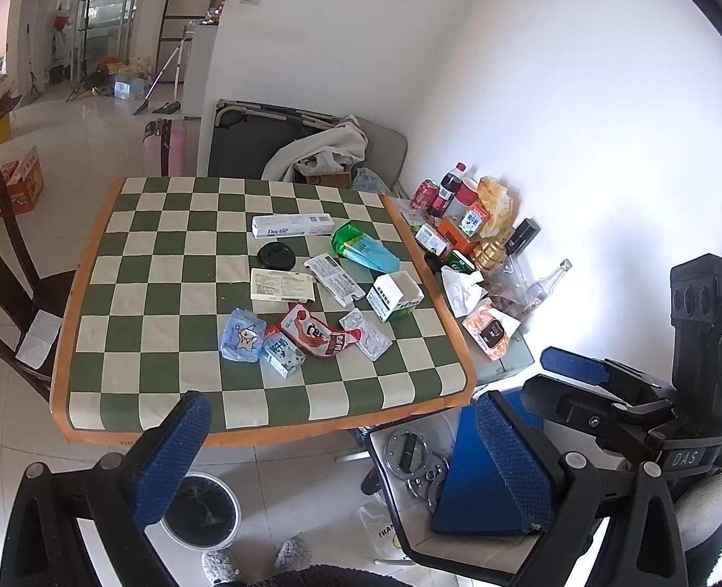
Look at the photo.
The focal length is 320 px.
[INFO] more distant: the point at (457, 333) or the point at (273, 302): the point at (457, 333)
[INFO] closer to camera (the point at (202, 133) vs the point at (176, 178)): the point at (176, 178)
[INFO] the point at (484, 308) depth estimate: 75.7 cm
